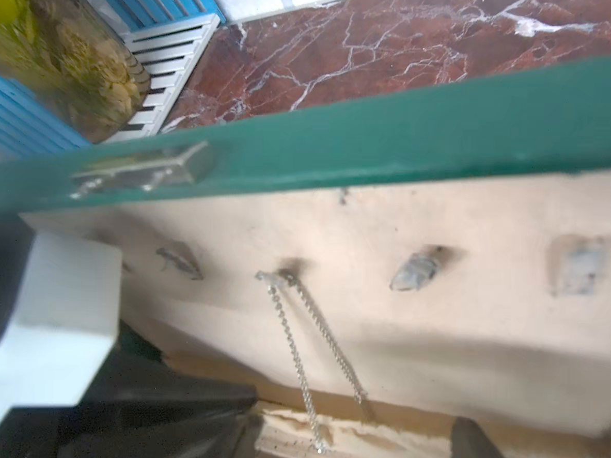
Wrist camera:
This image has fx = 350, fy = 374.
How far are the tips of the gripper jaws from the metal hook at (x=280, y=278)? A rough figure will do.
5 centimetres

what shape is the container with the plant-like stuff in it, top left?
roughly cylindrical

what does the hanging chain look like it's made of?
silvery metal

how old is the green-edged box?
can't tell from a photo

